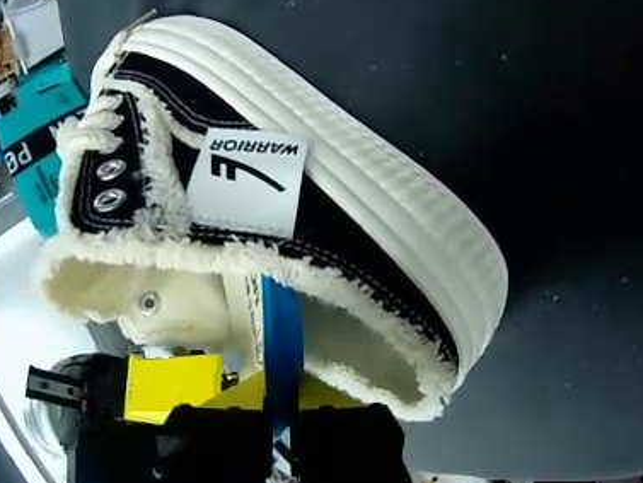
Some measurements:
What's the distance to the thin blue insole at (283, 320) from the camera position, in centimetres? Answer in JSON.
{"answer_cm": 9.2}
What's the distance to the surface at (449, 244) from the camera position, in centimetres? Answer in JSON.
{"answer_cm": 9.1}
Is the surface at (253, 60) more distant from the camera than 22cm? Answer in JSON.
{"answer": false}
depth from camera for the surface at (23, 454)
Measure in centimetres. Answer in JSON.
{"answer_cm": 165.9}
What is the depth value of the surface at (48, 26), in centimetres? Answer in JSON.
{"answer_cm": 90.0}
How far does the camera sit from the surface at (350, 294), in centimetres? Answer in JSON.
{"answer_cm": 8.7}
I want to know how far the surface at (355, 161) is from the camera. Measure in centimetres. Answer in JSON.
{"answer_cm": 10.2}
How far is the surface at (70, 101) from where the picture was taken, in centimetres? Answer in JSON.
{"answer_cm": 38.7}
